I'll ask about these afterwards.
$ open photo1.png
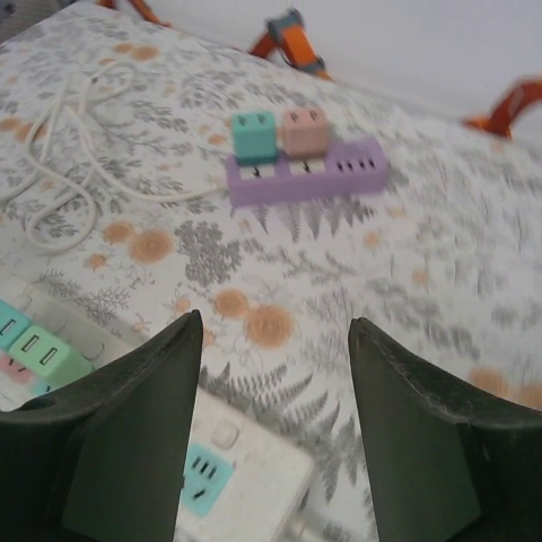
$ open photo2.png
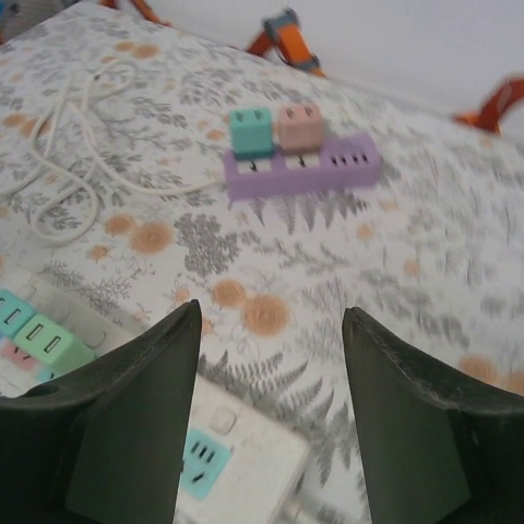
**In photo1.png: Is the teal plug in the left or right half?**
Left

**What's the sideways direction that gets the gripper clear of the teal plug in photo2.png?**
Right

